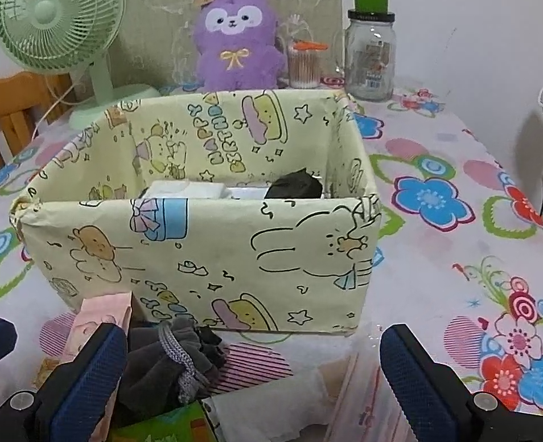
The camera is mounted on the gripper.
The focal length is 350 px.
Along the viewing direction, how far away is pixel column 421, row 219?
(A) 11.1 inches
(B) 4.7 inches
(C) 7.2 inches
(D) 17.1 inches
A
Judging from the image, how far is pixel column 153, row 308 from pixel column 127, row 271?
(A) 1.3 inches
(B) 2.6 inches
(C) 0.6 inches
A
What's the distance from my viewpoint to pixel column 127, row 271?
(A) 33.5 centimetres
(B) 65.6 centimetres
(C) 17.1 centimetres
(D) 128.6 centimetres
C
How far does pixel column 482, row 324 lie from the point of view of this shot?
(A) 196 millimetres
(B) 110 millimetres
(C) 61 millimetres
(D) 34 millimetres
A
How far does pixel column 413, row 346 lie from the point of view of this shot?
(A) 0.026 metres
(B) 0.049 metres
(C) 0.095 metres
C
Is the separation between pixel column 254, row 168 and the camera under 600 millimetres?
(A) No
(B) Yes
B
